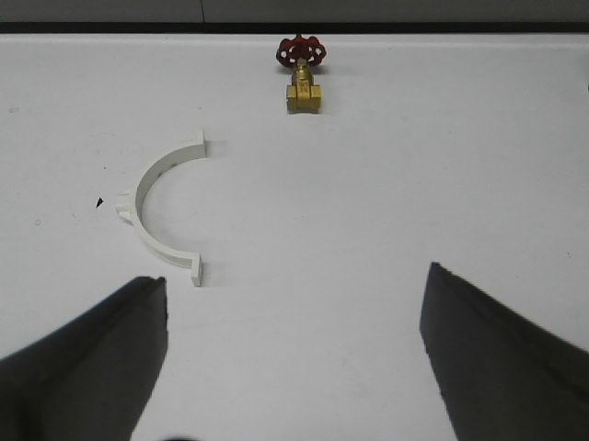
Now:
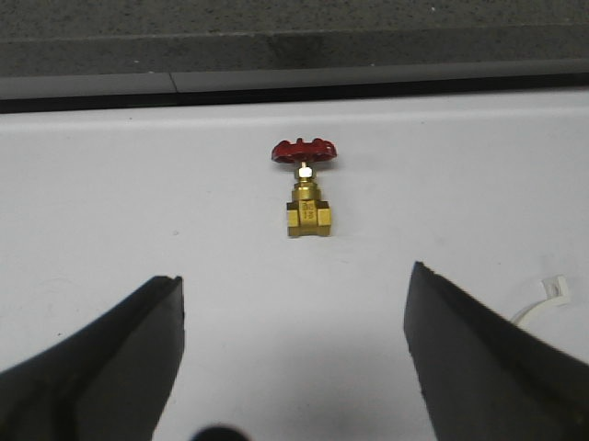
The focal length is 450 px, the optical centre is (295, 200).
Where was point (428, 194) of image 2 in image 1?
[396, 90]
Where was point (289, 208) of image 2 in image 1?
[289, 87]
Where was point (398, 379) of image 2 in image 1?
[374, 203]
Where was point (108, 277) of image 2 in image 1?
[145, 133]
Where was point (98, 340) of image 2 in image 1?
on the gripper
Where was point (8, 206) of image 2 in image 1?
[69, 87]
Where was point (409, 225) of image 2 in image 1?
[382, 109]
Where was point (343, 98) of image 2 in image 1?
[331, 32]
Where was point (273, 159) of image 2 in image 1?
[278, 57]
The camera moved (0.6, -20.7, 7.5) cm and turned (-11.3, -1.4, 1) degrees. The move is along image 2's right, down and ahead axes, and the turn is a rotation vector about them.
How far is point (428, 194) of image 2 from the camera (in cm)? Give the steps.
Match in image 1: (396, 90)
Lens distortion: small
Corrected for the turn = (396, 90) rotated by (11.3, 1.4, -1) degrees = (413, -13)
Parallax in y = -13 - 194 = -207 px
Pixels from centre = -13 - 200 = -213 px
Depth = (focal length * move down - pixels from centre * move ahead) / parallax = (450 * (-20.7) - (-213) * 7.5) / (-207) = (-9315 - (-1597.5)) / (-207) = -7717.5 / (-207) = 37.3 cm
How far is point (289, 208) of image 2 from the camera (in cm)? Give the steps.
Match in image 1: (289, 87)
Lens distortion: small
Corrected for the turn = (289, 87) rotated by (11.3, 1.4, -1) degrees = (297, -14)
Parallax in y = -14 - 208 = -222 px
Pixels from centre = -14 - 200 = -214 px
Depth = (focal length * move down - pixels from centre * move ahead) / parallax = (450 * (-20.7) - (-214) * 7.5) / (-222) = (-9315 - (-1605)) / (-222) = -7710 / (-222) = 34.7 cm
